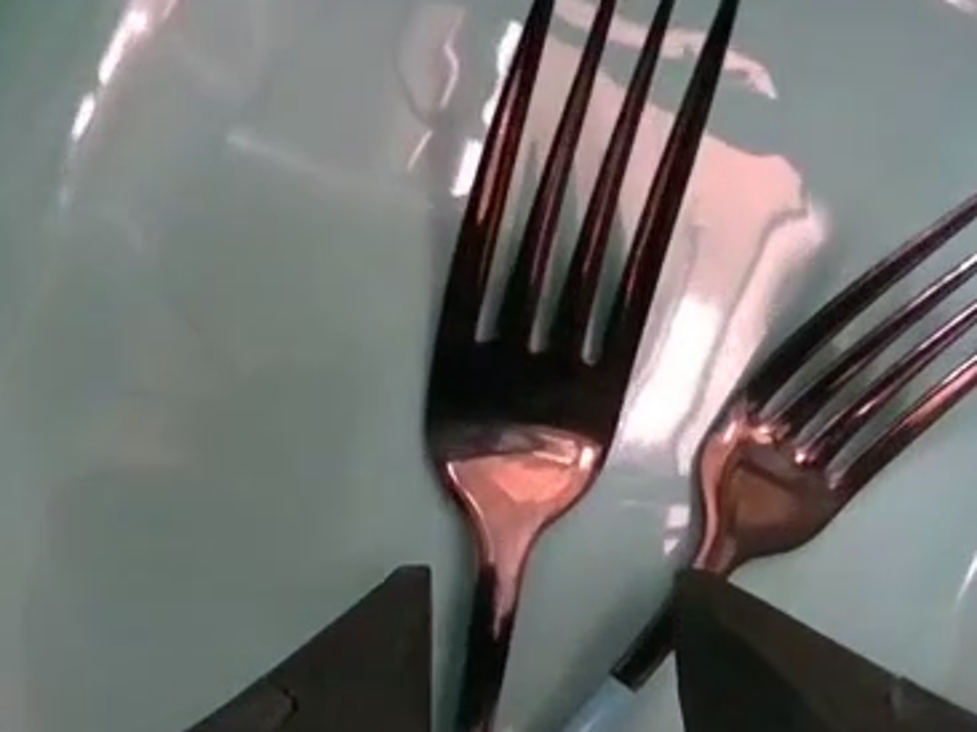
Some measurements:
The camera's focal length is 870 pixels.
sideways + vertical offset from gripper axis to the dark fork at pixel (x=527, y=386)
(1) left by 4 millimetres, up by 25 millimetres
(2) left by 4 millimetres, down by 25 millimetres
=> 1
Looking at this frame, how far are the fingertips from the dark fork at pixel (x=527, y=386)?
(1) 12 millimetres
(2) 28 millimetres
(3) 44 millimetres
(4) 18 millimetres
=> 2
